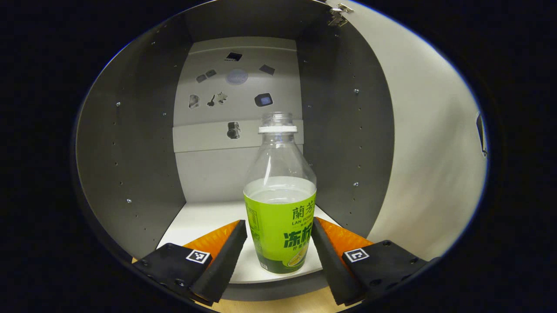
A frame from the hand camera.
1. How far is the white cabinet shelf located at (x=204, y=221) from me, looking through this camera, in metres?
0.237 metres
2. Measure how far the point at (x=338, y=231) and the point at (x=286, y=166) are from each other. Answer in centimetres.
8.6 centimetres
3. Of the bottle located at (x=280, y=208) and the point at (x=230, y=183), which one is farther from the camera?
the point at (x=230, y=183)
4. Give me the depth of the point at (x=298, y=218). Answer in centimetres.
9.5 centimetres
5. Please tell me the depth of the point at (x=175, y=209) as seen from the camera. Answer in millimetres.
237 millimetres
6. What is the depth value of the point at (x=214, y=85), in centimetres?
29.2 centimetres
